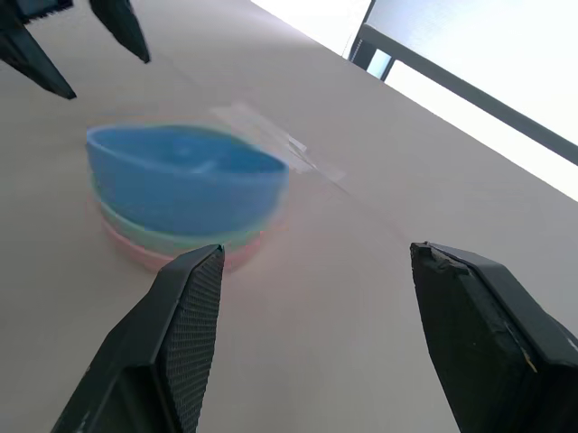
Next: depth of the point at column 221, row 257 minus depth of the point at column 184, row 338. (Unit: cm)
Looks like 3.5 cm.

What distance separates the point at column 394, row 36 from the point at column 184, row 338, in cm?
Somewhere around 103.9 cm.

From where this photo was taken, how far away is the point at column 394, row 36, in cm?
92.7 cm or so.

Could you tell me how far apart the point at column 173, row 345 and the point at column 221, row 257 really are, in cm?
Around 4.2 cm.

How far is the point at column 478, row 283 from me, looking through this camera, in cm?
I'd estimate 7.1 cm.

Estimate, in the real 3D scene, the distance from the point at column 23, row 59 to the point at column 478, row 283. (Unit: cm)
I'd say 24.8 cm.

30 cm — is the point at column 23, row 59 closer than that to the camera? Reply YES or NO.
YES

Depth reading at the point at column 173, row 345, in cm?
The camera is 6.2 cm from the point at column 173, row 345.

